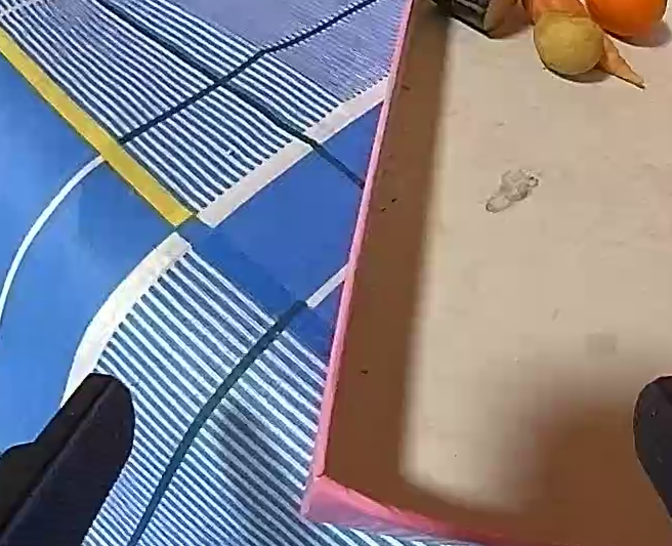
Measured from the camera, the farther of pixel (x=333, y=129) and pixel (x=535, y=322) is pixel (x=333, y=129).
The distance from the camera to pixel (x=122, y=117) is 19.0 cm.
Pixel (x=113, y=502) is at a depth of 16.8 cm.
